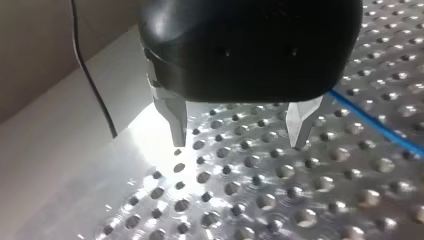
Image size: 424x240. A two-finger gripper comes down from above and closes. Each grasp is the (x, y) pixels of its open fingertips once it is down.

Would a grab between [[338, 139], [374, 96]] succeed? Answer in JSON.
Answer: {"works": false, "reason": "slips"}

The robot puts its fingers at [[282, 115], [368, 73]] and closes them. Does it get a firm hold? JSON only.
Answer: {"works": false, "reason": "misses"}

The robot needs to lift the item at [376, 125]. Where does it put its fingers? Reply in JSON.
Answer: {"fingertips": [[317, 101], [405, 135]]}

